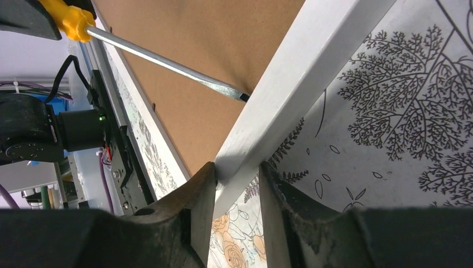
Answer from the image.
left/right distance from the fingertips to the brown backing board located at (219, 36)

left 1.1 cm

For the yellow handle, what's the left/right correction for the gripper?

left 8.2 cm

